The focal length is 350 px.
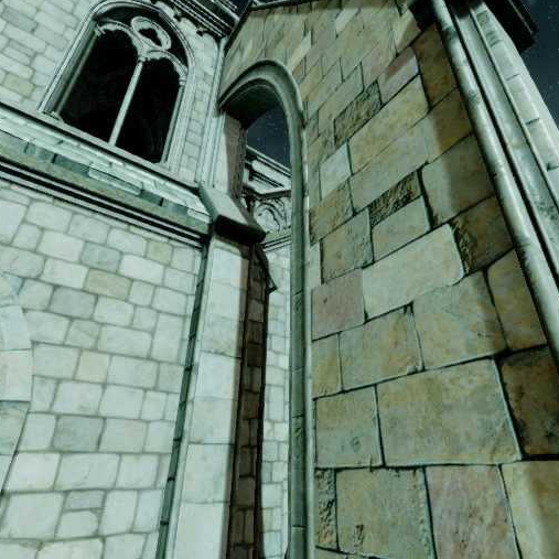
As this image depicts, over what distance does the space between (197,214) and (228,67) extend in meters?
4.60

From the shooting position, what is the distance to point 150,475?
3894mm

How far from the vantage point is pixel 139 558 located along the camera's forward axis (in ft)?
11.8

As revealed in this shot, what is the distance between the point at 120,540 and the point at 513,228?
4.30 m

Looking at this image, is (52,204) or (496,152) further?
(52,204)

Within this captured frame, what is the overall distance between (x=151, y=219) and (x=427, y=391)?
4310 millimetres

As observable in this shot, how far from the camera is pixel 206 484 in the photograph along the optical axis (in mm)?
3866

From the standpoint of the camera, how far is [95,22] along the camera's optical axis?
6.76 m

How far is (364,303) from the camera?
2269mm

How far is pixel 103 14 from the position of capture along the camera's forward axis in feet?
22.9

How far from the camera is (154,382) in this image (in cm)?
429

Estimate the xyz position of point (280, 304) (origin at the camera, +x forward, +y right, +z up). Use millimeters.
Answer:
(7691, 44, -550)

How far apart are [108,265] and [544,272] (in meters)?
4.48

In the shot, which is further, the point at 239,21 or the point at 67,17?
the point at 239,21

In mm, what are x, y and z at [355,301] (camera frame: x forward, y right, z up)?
(2346, 517, -148)

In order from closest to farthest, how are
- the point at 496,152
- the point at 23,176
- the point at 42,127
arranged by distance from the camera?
the point at 496,152
the point at 23,176
the point at 42,127

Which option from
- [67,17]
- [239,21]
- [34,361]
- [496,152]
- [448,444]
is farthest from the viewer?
[239,21]

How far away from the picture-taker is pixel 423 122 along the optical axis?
90.1 inches

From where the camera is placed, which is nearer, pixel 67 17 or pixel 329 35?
pixel 329 35

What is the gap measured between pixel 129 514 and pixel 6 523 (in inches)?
39.5

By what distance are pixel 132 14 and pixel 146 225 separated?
5635 millimetres

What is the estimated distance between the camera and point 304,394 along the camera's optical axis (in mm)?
2480

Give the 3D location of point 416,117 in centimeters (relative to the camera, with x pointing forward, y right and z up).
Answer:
(237, 94, 111)
